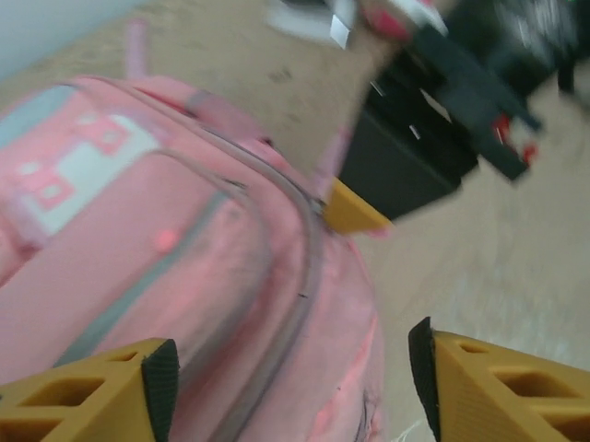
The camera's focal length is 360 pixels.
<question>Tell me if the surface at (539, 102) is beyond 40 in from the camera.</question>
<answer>no</answer>
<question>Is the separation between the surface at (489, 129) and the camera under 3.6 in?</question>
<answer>no</answer>
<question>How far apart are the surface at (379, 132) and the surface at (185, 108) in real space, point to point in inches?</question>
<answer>8.6 in</answer>
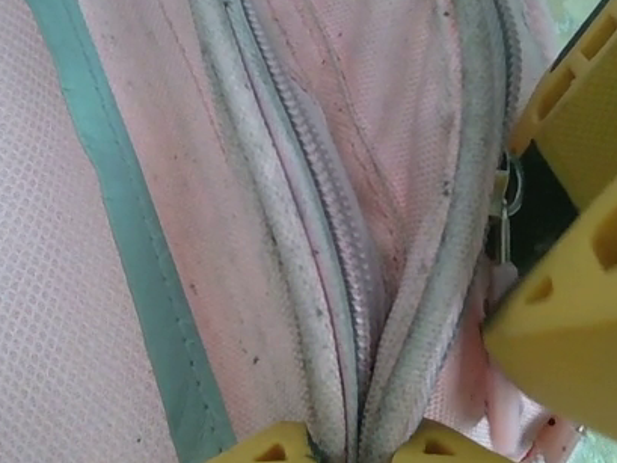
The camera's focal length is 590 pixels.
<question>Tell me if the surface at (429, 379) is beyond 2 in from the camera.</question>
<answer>yes</answer>
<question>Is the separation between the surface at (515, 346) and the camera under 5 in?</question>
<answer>yes</answer>
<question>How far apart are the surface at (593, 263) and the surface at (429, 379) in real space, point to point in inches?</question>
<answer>1.1 in</answer>
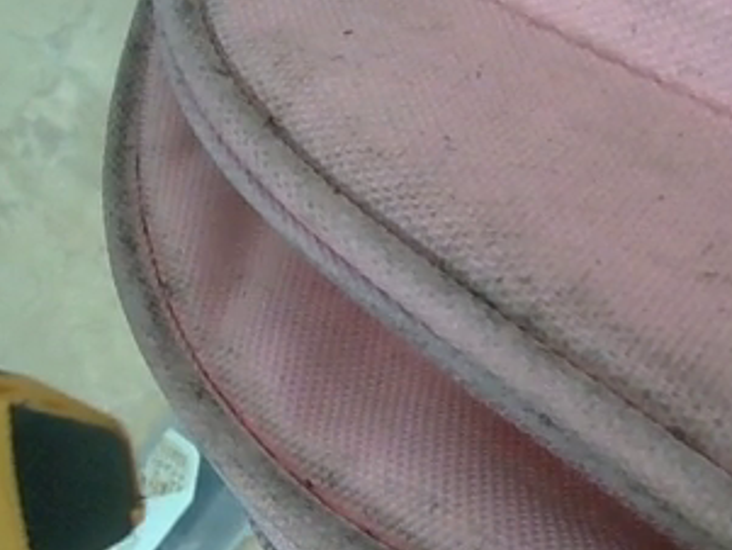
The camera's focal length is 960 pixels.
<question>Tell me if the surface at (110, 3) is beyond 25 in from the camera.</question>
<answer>no</answer>
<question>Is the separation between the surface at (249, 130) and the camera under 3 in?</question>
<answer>no</answer>
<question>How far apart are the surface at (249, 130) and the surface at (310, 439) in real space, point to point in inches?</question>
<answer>1.2 in</answer>
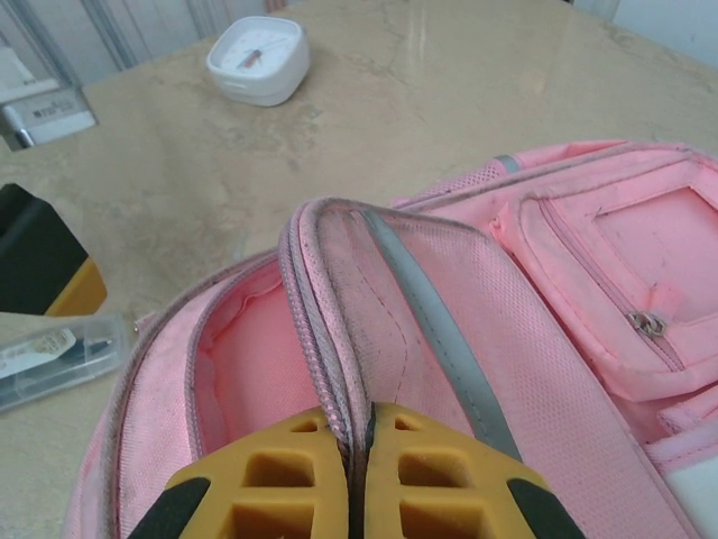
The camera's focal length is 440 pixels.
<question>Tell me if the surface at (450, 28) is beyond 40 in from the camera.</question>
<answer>no</answer>
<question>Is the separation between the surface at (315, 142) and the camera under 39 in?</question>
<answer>yes</answer>
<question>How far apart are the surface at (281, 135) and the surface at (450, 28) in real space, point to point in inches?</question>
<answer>10.1 in</answer>
